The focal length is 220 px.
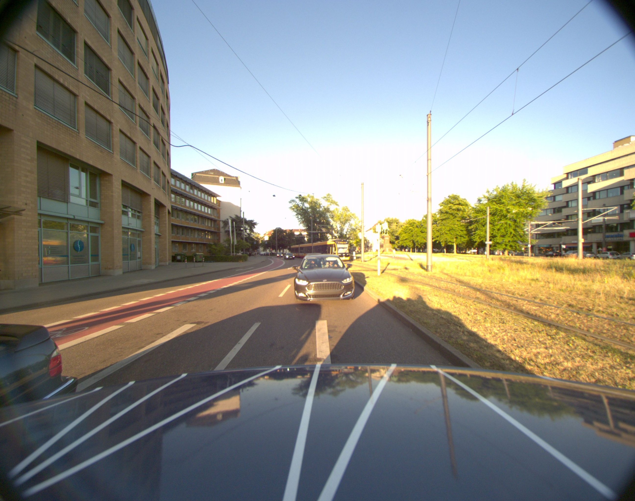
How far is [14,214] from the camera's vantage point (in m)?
9.10

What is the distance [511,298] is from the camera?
25.5ft

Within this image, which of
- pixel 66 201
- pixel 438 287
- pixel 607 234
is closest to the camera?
pixel 438 287

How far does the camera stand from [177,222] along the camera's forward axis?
41.9 metres

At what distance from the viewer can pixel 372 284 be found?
10280 millimetres

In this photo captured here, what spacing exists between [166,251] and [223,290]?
19.9m

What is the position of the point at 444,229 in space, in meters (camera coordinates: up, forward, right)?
(6.28, 58.87, 33.19)

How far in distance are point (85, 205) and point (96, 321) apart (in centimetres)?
1391

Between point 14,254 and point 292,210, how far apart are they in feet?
198

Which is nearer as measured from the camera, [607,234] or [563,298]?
[563,298]

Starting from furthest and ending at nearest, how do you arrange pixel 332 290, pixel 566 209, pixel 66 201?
pixel 566 209 → pixel 66 201 → pixel 332 290

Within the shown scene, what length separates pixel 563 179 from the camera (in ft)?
227

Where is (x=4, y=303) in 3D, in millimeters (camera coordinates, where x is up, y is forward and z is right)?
(-1765, 7781, -10962)

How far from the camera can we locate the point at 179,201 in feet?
141

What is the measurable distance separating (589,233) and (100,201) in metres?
87.7

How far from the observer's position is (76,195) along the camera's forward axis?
14.7 meters

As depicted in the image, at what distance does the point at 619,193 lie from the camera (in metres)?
48.1

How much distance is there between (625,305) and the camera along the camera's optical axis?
257 inches

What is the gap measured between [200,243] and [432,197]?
4857cm

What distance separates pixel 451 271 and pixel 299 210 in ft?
177

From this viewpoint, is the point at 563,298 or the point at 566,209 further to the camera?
the point at 566,209

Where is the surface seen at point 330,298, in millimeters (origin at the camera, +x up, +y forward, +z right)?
(-1290, 6337, 332)

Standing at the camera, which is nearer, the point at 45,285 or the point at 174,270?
the point at 45,285
